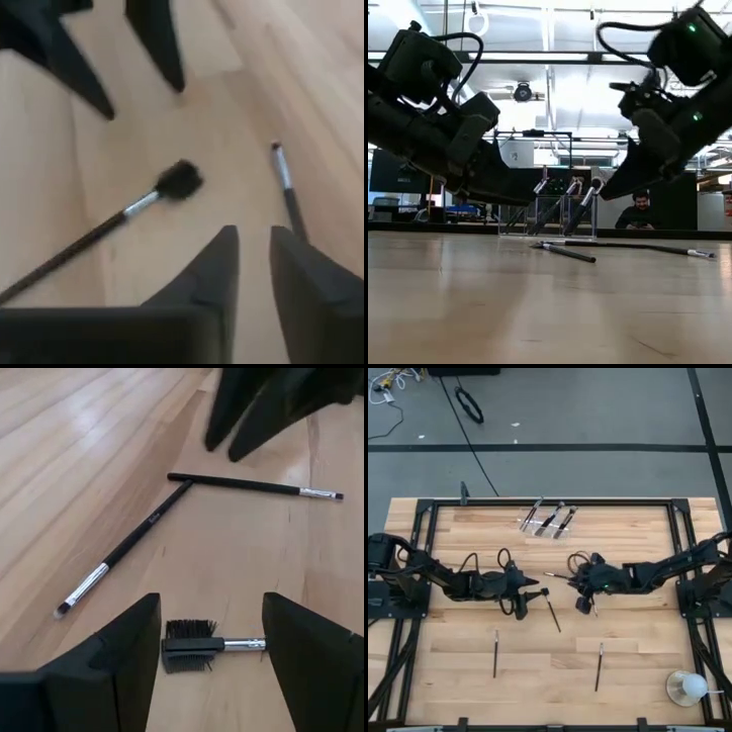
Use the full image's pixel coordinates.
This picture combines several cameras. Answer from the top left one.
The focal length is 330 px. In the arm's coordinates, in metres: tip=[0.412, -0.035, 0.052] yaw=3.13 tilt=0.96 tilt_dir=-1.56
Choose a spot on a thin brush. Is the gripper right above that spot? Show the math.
Thin brush: pixel (285, 189)
Spot straight below the gripper: (250, 295)
Gap right in the picture ≈ 0.023 m
Gap up in the picture ≈ 0.060 m
Picture right, in the arm's axes = (cos(yaw), sin(yaw)) = (cos(3.13), sin(3.13)) = (-1.000, 0.012)
Picture up, in the arm's axes = (-sin(yaw), cos(yaw)) = (-0.012, -1.000)
Move = gap right · picture right + gap up · picture up = 0.023 · (-1.000, 0.012) + 0.060 · (-0.012, -1.000) = (-0.024, -0.060) m
New position = tip + move = (0.412, -0.035) + (-0.024, -0.060) = (0.388, -0.095) m
Length of the move = √((-0.024)² + (-0.060)²) = 0.065 m
Lined up (within 0.02 m)? 0.065 ≥ 0.02, so no
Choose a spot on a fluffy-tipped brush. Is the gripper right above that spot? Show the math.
Fluffy-tipped brush: pixel (169, 186)
Spot straight below the gripper: (250, 295)
Gap right in the picture ≈ -0.046 m
Gap up in the picture ≈ 0.062 m
Picture right, in the arm's axes = (cos(yaw), sin(yaw)) = (cos(3.13), sin(3.13)) = (-1.000, 0.012)
Picture up, in the arm's axes = (-sin(yaw), cos(yaw)) = (-0.012, -1.000)
Move = gap right · picture right + gap up · picture up = -0.046 · (-1.000, 0.012) + 0.062 · (-0.012, -1.000) = (0.045, -0.063) m
New position = tip + move = (0.412, -0.035) + (0.045, -0.063) = (0.457, -0.098) m
Length of the move = √(0.045² + (-0.063)²) = 0.077 m
Lined up (within 0.02 m)? 0.077 ≥ 0.02, so no
